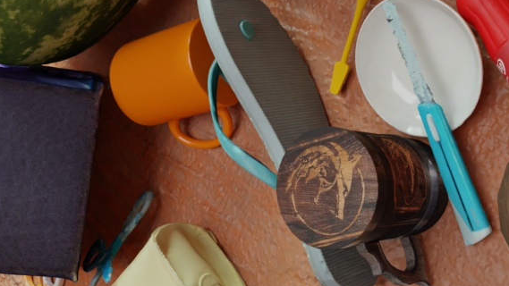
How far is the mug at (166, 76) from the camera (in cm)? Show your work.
Opposite edges: (156, 32), (211, 148)
Physical span parallel to the image plane: about 11.2 cm
Span in pixels = sqrt((211 - 156)^2 + (148 - 32)^2) = 128 px
Focal length: about 820 px
Depth = focal length * physical span / span in pixels = 820 * 11.2 / 128 = 71.8 cm
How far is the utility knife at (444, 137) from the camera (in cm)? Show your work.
Opposite edges: (390, 0), (478, 242)
Physical span parallel to the image plane: about 18.0 cm
Span in pixels = sqrt((478 - 390)^2 + (242 - 0)^2) = 258 px
Depth = focal length * physical span / span in pixels = 820 * 18.0 / 258 = 57.2 cm
